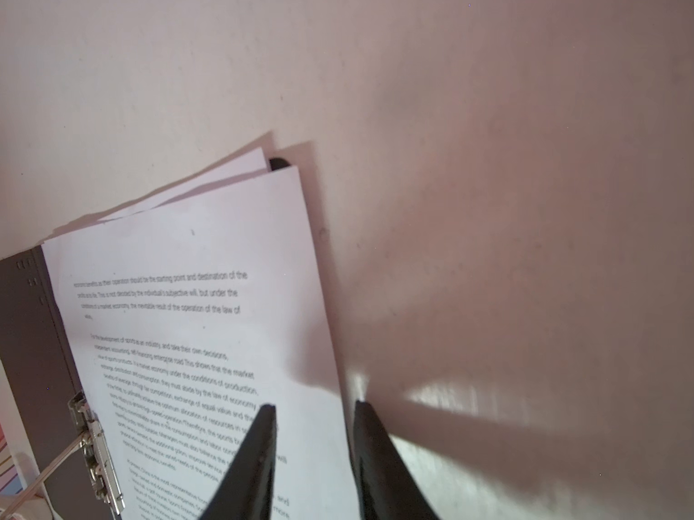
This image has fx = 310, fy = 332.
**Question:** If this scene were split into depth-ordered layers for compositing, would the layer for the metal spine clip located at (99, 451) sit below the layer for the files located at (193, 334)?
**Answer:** yes

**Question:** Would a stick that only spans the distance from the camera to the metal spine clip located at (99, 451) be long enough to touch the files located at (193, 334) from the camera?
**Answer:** yes

